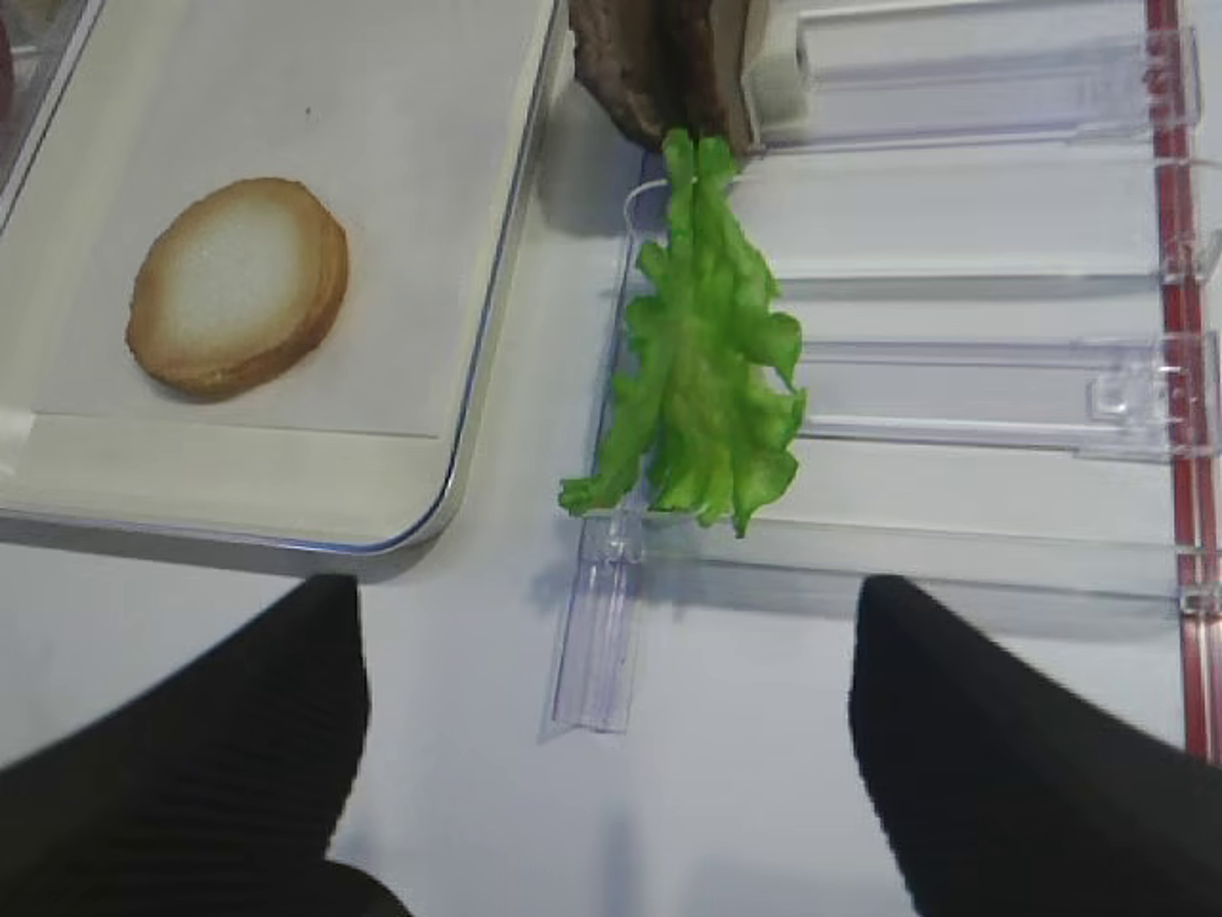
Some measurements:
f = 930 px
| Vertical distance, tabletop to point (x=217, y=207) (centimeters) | 2.0 |
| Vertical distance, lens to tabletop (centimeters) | 29.3 |
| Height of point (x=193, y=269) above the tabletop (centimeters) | 2.0 |
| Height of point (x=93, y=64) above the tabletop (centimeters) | 2.0 |
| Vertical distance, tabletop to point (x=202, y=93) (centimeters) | 0.0 |
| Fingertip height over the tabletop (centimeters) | 17.5 |
